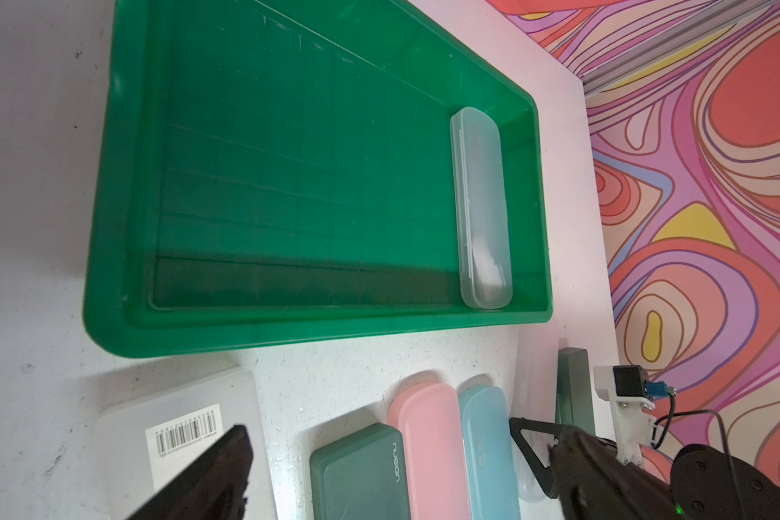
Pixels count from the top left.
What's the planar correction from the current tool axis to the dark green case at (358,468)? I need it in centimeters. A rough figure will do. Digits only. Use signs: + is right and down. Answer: -3, 14
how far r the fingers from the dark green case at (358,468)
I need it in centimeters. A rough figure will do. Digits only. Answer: 16
